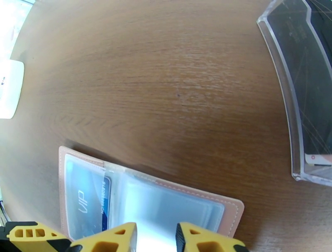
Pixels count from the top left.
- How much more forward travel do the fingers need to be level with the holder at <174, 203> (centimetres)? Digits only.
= 1.8
